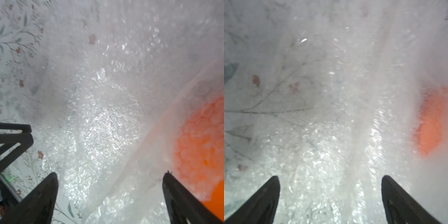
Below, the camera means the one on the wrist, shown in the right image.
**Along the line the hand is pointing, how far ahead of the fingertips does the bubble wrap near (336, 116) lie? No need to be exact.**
7 cm

